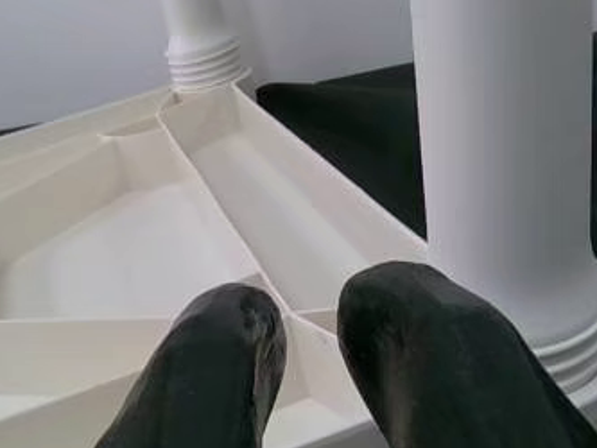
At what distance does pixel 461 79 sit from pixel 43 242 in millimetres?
282

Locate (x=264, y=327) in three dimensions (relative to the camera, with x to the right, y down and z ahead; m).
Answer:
(-0.004, 0.012, 0.087)

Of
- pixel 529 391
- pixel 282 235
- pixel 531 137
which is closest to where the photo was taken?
pixel 529 391

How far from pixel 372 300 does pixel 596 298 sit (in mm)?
125

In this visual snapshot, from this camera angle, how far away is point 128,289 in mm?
324

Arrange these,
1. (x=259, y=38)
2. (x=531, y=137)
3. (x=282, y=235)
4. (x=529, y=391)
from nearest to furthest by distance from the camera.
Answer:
(x=529, y=391) → (x=531, y=137) → (x=282, y=235) → (x=259, y=38)

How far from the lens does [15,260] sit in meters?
0.373

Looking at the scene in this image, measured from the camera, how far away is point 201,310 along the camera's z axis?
84 millimetres

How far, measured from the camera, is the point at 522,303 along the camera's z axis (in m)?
0.192

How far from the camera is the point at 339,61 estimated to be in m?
0.512

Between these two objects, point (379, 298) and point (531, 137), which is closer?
point (379, 298)

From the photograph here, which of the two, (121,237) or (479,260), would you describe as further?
(121,237)

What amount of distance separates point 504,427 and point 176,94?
0.417 meters

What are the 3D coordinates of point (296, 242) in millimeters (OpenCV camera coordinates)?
(-1, 8, 321)

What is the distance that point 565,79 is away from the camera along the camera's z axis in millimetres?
170

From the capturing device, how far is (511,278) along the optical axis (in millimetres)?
191

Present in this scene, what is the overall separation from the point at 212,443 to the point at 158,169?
372 millimetres

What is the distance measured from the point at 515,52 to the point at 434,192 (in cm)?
4.5

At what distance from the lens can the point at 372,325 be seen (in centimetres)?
9.0

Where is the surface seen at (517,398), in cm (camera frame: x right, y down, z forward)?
(2.0, 1.6, 6.6)

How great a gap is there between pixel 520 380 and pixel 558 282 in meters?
0.130

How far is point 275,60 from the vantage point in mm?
522

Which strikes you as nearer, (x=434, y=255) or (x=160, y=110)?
(x=434, y=255)
